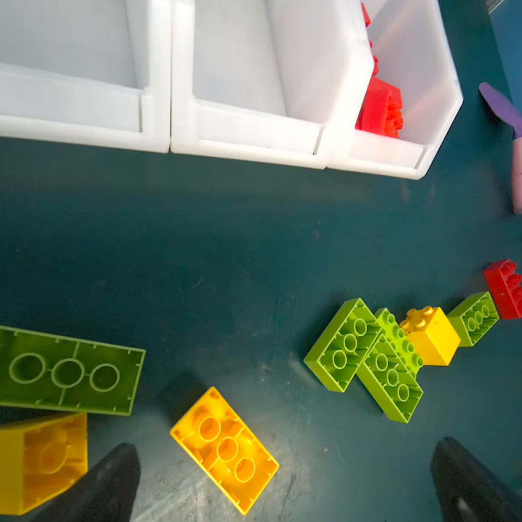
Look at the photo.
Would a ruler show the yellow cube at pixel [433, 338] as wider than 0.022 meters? yes
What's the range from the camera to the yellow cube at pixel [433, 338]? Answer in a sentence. From the look of it, the yellow cube at pixel [433, 338] is 0.254 meters from the camera.
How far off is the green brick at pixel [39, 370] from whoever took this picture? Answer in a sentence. From the viewpoint of this photo, the green brick at pixel [39, 370] is 0.141 meters away.
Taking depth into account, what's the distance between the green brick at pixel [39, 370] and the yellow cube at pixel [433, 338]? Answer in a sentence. The estimated distance from the yellow cube at pixel [433, 338] to the green brick at pixel [39, 370] is 0.274 meters.
